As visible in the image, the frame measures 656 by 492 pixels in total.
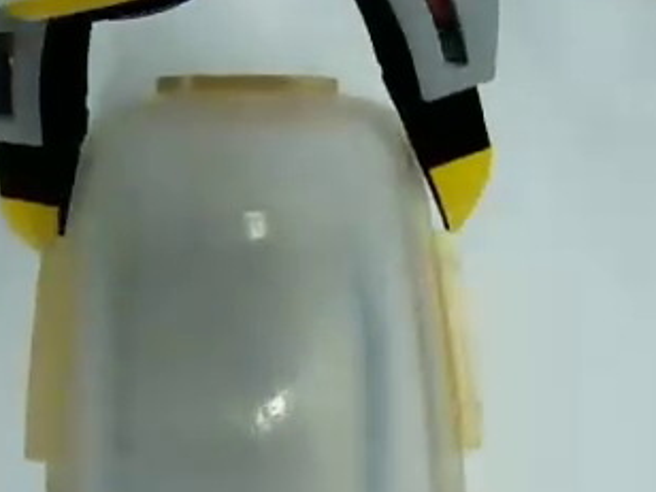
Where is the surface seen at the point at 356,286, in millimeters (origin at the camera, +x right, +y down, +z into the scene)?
(9, 13, 147)

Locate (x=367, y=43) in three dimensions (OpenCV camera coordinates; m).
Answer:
(0.030, -0.133, 0.276)

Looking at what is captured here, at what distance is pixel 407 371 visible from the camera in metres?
0.140

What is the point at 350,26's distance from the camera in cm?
28.2

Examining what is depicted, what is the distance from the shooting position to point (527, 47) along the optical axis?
12.42 inches

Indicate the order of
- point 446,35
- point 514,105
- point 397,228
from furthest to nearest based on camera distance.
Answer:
point 514,105 > point 397,228 > point 446,35

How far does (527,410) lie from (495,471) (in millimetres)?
34

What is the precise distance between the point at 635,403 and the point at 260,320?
0.221 m

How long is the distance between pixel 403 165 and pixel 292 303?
0.067 meters

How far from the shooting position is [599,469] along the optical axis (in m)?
0.185

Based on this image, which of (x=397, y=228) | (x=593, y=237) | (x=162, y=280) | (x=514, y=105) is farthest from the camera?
(x=514, y=105)

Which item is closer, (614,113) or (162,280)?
(162,280)

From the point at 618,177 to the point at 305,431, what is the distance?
0.283 m

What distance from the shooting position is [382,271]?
0.493 ft

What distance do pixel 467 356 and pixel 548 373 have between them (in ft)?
0.159

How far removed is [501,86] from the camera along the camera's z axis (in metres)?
0.284

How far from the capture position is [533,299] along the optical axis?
0.712 feet

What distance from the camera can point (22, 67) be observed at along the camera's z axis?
0.242 feet

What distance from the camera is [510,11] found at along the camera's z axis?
338 millimetres

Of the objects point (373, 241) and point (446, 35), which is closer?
point (446, 35)

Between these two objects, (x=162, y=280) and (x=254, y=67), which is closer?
(x=162, y=280)

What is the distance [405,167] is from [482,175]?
0.050 m

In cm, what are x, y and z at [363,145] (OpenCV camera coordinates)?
(1.4, -3.7, 16.5)
